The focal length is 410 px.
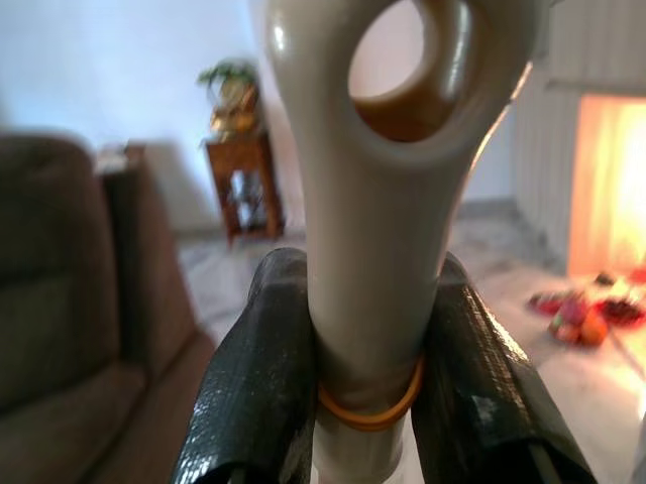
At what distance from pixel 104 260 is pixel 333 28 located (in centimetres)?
75.3

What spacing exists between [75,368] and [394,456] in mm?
761

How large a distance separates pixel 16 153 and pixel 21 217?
106mm

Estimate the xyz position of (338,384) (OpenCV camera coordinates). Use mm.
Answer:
(2, 25, 70)

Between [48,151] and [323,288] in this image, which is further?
[48,151]

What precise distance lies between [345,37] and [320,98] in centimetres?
1.1

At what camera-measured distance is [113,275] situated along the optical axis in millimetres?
724

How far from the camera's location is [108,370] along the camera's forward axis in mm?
713

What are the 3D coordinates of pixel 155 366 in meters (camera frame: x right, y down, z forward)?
(-0.320, 0.238, 0.770)

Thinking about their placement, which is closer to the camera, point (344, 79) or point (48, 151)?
point (344, 79)

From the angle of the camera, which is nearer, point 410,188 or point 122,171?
point 410,188

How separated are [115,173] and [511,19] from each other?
2.720 ft

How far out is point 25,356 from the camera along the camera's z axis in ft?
2.218

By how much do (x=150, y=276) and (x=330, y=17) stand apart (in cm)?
79.6

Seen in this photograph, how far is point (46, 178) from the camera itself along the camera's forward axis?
2.243 ft

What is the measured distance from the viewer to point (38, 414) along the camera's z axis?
0.661m

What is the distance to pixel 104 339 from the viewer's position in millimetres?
712

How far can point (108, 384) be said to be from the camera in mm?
699

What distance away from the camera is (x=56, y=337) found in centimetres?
68.3

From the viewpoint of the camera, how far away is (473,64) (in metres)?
0.073

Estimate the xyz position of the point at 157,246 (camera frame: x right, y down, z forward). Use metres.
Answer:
(-0.329, 0.012, 0.804)
